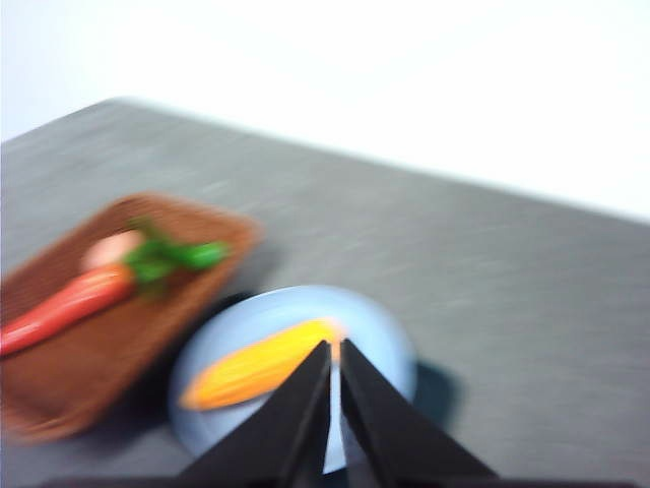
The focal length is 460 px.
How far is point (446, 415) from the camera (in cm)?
40.3
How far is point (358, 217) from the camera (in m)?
0.655
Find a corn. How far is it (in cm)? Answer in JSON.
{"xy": [254, 370], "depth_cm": 39.1}
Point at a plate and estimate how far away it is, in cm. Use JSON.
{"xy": [265, 314], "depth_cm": 47.4}
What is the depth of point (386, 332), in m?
0.444
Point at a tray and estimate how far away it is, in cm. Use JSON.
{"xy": [62, 381], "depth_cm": 42.0}
